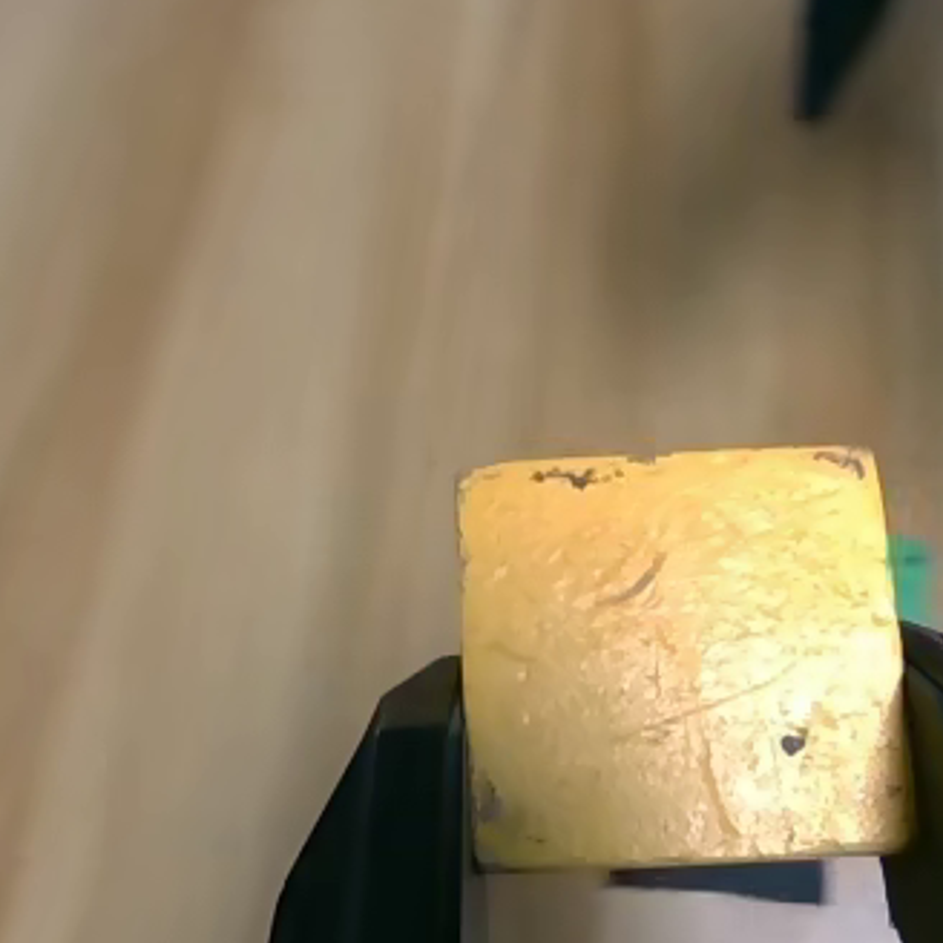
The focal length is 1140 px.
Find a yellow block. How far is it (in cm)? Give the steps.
Location: (679, 639)
Opposite edges: (462, 669), (899, 648)
Size in the image = sqrt((899 - 462)^2 + (669 - 648)^2) = 438 px
True size ≈ 4.0 cm
Distance from the camera = focal length * true size / size in the image = 1140 * 4.0 / 438 = 10.4 cm
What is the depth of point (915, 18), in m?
0.355
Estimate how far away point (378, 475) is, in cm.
29.9
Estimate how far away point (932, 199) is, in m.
0.326
